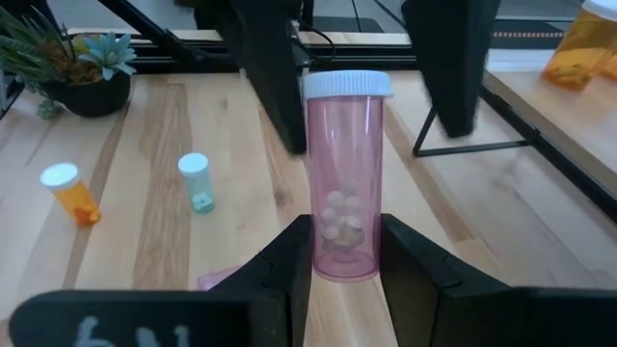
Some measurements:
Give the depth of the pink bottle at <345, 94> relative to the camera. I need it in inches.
3.3 inches.
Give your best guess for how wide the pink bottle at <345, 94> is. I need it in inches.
0.9 inches.
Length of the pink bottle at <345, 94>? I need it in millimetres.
63 millimetres.
